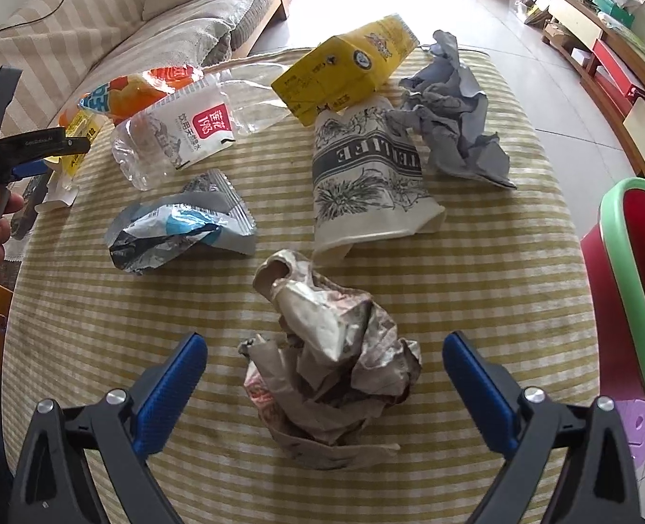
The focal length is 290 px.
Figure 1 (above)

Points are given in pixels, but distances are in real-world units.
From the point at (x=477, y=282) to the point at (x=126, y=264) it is 19.9 centimeters.
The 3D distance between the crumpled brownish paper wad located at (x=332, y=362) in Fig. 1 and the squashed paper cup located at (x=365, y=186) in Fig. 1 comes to 7.4 centimeters.
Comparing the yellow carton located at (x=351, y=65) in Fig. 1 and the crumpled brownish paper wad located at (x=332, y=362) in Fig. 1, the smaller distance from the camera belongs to the crumpled brownish paper wad.
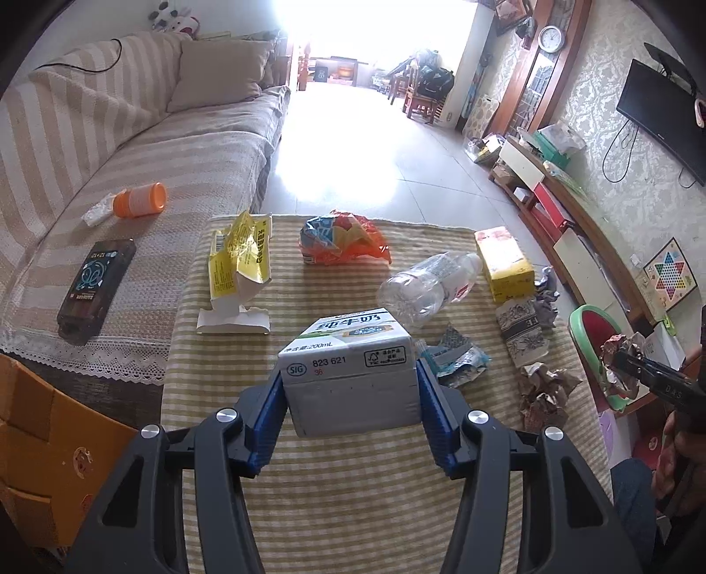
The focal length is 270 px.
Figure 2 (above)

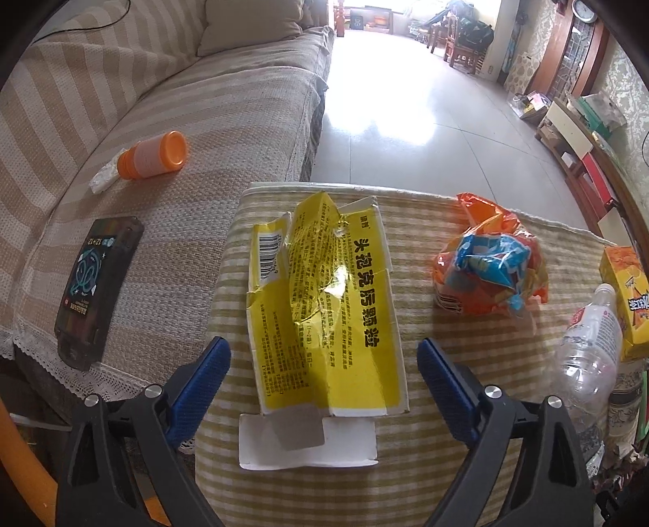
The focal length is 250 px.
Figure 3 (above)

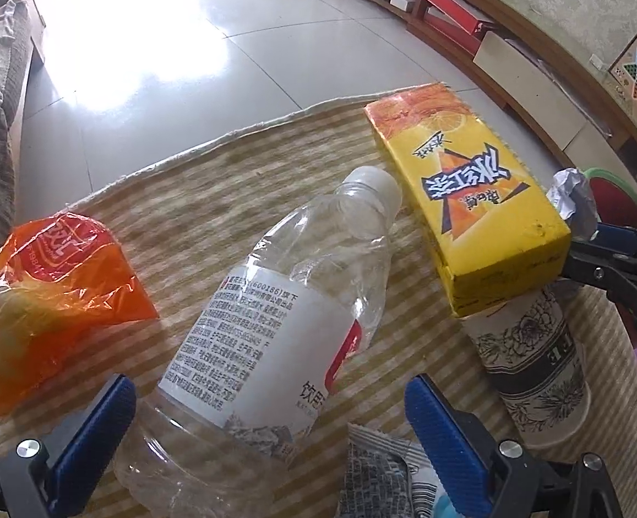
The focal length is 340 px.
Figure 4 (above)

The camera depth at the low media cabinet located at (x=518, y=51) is 88.1 centimeters.
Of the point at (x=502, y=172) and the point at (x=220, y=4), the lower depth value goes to the point at (x=502, y=172).
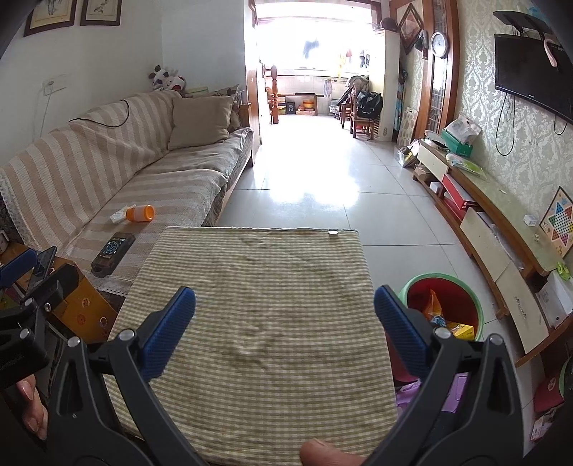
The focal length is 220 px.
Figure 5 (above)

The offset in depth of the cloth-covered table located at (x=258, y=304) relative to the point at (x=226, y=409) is 16.3 centimeters.
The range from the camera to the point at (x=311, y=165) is 204.9 centimeters.
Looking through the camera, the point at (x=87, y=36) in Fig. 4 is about 106.0 centimeters away.
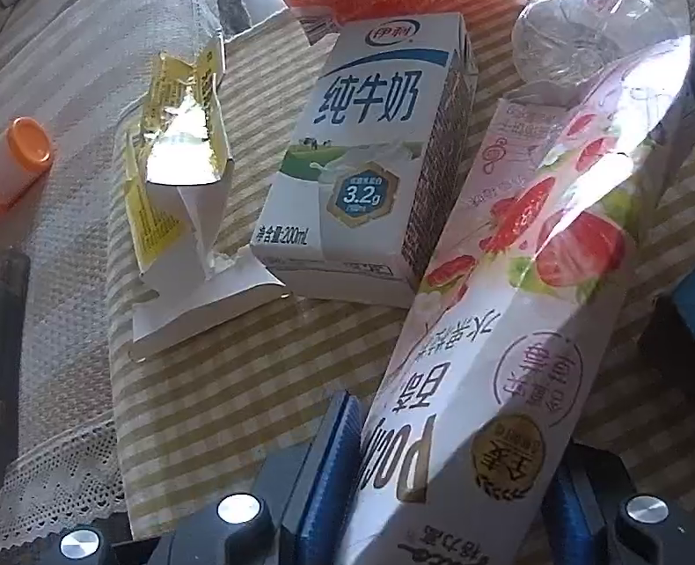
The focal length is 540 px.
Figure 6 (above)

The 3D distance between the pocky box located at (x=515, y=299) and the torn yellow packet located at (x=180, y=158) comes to 14.8 centimeters.
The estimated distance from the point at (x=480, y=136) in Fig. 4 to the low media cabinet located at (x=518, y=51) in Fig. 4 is 120.4 centimeters.
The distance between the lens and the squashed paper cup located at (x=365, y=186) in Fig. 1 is 12.3 centimeters.
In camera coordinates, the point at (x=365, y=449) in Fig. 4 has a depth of 12.9 centimeters.
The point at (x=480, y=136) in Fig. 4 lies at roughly 14.1 centimeters from the camera.
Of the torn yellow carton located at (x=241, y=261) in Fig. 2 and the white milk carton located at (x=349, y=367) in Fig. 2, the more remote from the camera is the torn yellow carton.
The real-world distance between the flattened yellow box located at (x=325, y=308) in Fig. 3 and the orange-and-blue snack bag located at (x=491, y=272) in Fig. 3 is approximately 7.1 centimeters.
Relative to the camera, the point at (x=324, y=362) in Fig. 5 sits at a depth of 30.8 centimeters.
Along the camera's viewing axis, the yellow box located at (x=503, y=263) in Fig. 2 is 30.1 centimeters out.
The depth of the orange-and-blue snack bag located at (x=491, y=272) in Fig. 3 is 8.5 centimeters.
